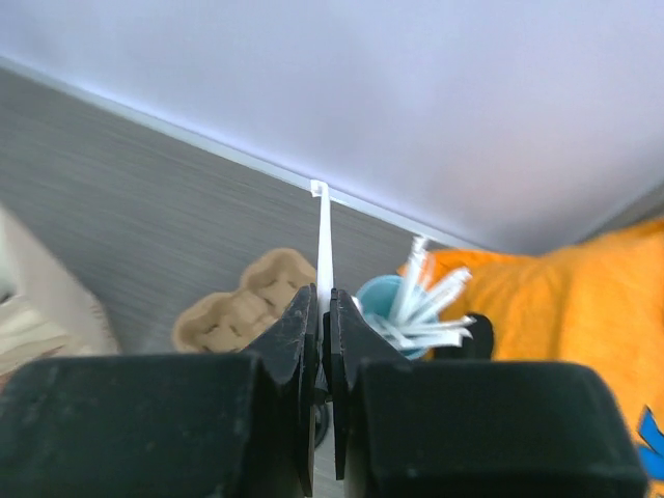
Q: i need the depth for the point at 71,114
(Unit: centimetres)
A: around 74.5cm
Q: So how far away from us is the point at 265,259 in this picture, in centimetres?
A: around 59.9cm
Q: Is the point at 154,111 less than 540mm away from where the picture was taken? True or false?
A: false
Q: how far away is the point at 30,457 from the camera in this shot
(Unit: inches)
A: around 1.2in
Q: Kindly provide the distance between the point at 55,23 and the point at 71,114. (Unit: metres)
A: around 0.149m
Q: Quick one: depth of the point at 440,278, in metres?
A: around 0.686m
